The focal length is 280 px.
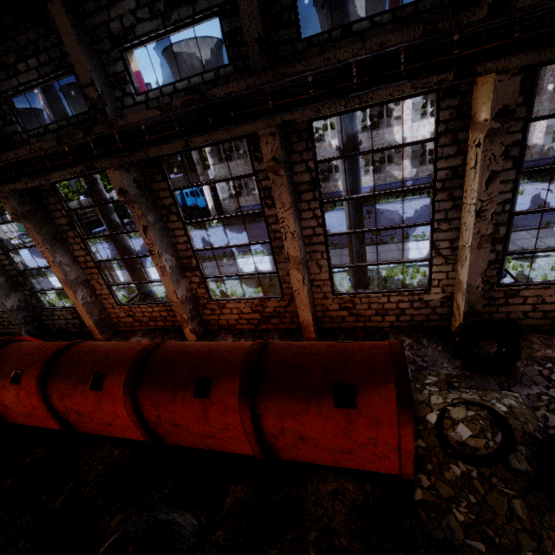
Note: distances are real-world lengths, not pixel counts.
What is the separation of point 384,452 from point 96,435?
7.49 m

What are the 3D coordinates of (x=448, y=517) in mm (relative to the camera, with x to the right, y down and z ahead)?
(2903, 4064, 4703)

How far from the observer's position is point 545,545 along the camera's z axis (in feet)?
13.9

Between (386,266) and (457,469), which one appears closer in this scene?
(457,469)

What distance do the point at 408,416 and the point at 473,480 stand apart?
1.77 m

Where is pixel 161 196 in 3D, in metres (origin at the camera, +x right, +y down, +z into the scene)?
(-3.65, -2.55, 8.74)

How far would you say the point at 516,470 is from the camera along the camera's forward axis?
15.8ft

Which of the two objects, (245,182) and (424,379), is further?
(245,182)

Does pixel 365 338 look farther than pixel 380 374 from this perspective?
Yes

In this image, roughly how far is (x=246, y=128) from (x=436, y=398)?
7.53m

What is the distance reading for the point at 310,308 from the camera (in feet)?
28.3

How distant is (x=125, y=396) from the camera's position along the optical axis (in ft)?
21.4

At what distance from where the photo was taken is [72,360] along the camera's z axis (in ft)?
24.6

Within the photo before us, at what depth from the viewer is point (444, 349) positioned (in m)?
7.93

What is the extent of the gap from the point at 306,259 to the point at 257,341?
310 centimetres

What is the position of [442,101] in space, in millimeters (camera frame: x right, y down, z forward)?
(3586, -3831, 6023)

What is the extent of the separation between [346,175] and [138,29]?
20.7 feet

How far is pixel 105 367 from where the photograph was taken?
23.0 feet

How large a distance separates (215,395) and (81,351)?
452 cm

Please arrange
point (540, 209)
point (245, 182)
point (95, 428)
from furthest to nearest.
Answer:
point (245, 182)
point (95, 428)
point (540, 209)

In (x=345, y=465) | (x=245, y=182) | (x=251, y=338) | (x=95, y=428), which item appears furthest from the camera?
(x=245, y=182)

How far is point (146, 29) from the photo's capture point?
6.67m

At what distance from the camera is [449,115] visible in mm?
6117
